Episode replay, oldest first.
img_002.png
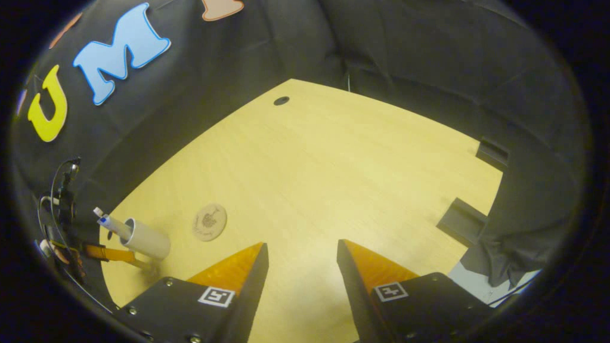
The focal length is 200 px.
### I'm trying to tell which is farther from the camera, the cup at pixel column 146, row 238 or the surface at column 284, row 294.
That would be the cup at pixel column 146, row 238.

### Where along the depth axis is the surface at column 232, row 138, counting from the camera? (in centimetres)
Depth: 47.5 cm.

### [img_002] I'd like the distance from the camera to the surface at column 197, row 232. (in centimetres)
The surface at column 197, row 232 sits about 29.6 cm away.

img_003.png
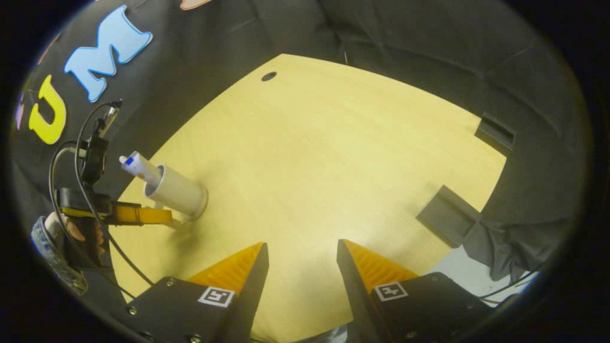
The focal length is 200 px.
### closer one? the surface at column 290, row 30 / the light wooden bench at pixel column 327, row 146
That would be the light wooden bench at pixel column 327, row 146.

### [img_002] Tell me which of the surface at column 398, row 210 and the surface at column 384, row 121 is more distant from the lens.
Farther: the surface at column 384, row 121

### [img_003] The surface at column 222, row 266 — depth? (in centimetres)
Somewhere near 9.8 cm.

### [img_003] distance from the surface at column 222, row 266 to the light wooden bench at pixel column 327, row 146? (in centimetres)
21.2 cm or so.

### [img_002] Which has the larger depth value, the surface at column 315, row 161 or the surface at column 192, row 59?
The surface at column 192, row 59 is further.

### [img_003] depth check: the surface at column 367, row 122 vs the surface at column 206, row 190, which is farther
The surface at column 206, row 190.

